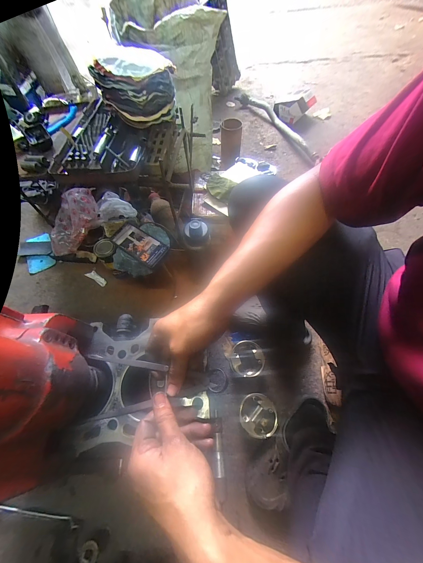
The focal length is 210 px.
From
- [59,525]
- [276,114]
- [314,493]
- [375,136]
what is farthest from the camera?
[276,114]

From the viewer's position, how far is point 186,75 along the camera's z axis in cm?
75.6

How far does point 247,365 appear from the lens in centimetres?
59.3

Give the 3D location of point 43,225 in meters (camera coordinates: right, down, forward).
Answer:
(-0.732, -0.242, 0.905)

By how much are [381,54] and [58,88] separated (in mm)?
2318

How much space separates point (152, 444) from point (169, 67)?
737mm

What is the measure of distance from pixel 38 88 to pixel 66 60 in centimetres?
102.2

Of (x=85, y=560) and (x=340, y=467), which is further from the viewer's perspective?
(x=85, y=560)

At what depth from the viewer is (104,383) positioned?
1.028ft

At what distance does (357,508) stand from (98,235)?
93.1 centimetres

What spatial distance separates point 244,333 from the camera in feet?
2.138

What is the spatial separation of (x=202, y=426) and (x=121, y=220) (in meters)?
0.601

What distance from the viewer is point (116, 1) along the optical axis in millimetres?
726

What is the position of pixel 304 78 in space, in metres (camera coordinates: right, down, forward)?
(0.677, -1.489, 1.524)

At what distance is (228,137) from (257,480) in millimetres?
1262

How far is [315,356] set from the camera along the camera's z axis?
2.049 ft

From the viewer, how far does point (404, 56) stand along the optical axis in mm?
1581

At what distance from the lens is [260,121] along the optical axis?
4.089 feet

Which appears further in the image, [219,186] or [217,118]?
[217,118]

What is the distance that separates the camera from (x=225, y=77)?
1396mm

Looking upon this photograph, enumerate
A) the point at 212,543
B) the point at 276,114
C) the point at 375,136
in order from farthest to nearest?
1. the point at 276,114
2. the point at 375,136
3. the point at 212,543

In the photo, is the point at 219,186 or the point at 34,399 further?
the point at 219,186

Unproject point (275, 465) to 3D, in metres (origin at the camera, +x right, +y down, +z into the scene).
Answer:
(0.143, 0.409, 0.462)
